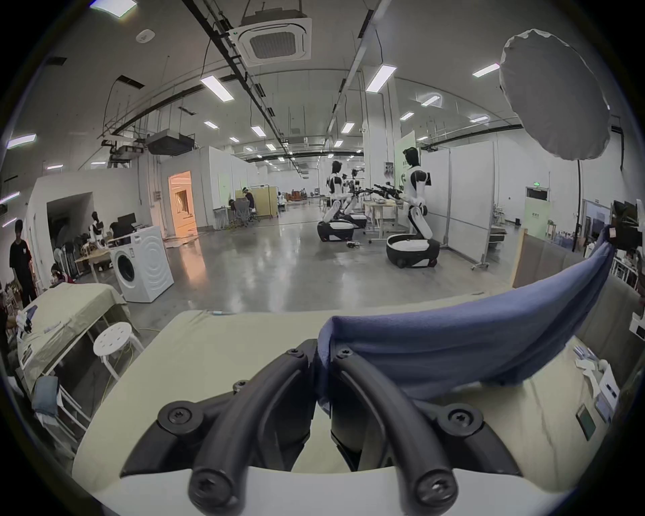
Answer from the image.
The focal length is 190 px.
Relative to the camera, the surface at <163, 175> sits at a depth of 204.5 in.
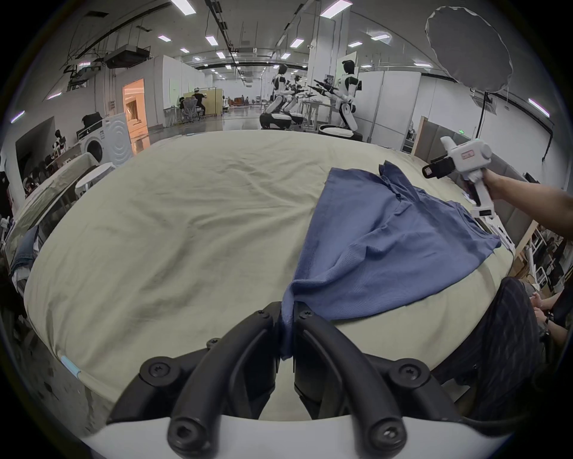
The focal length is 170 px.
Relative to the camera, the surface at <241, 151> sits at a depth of 21.1 in.
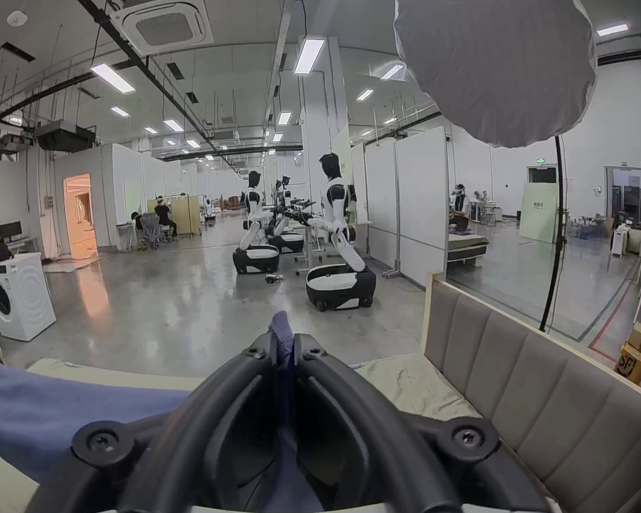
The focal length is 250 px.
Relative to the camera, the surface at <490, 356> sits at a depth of 26.2 in.
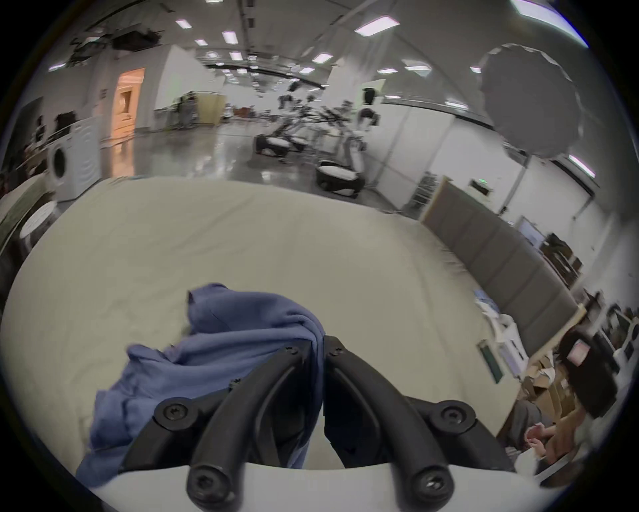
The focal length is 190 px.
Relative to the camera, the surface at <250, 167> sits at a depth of 99.2 in.
